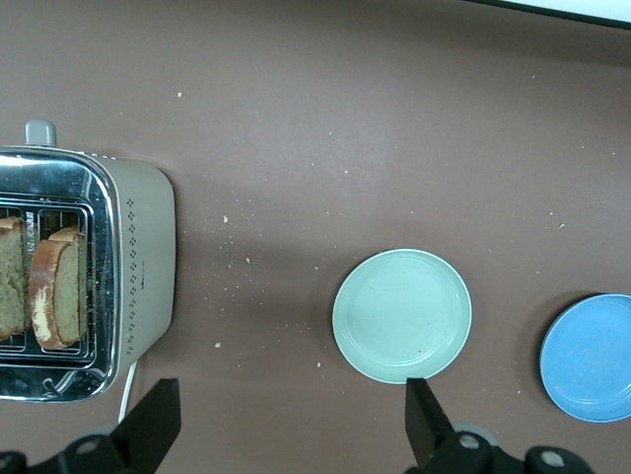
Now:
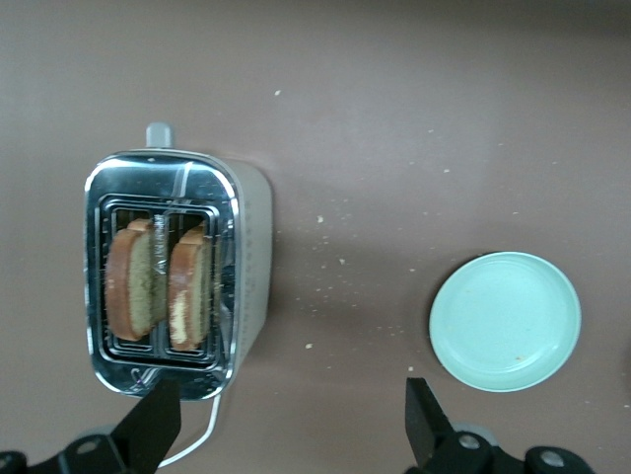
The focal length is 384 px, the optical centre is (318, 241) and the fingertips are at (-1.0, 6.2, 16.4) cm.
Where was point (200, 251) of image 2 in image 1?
[71, 248]
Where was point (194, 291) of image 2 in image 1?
[61, 288]
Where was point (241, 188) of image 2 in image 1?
[116, 185]
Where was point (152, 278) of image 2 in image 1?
[24, 277]
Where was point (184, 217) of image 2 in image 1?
[63, 215]
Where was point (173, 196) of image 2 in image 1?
[44, 193]
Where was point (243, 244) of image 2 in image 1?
[122, 241]
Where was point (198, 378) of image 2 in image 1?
[76, 377]
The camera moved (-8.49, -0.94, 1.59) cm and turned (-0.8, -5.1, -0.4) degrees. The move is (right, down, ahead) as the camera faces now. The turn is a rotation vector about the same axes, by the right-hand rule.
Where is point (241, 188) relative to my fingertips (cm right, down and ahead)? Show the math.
Match in image 1: (116, 185)
Lens distortion: small
Without the rotation = (116, 185) rotated by (0.8, 5.1, 0.4) degrees = (158, 181)
Shift in x = 158 - 241 = -83 px
Pixels from centre = 158 - 318 = -160 px
Depth = (focal length * move right - pixels from centre * move ahead) / shift = (384 * (-8.49) - (-160) * 1.59) / (-83) = (-3260.16 - (-254.4)) / (-83) = -3005.76 / (-83) = 36.2 cm
Right of the camera ≈ -7.4 cm
Down from the camera ≈ -5.1 cm
From the fingertips = (right, down, depth) - fingertips = (-7.4, -5.1, 36.2) - (-1.0, 6.2, 16.4) = (-6.4, -11.3, 19.8) cm
Between the fingers? no
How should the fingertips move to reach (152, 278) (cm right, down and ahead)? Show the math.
Match in image 1: (24, 277)
Lens distortion: small
Without the rotation = (24, 277) rotated by (0.8, 5.1, 0.4) degrees = (75, 268)
Shift in x = 75 - 152 = -77 px
Pixels from centre = 75 - 318 = -243 px
Depth = (focal length * move right - pixels from centre * move ahead) / shift = (384 * (-8.49) - (-243) * 1.59) / (-77) = (-3260.16 - (-386.37)) / (-77) = -2873.79 / (-77) = 37.3 cm
Right of the camera ≈ -16.3 cm
Down from the camera ≈ 3.7 cm
From the fingertips = (right, down, depth) - fingertips = (-16.3, 3.7, 37.3) - (-1.0, 6.2, 16.4) = (-15.3, -2.5, 20.9) cm
Between the fingers? no
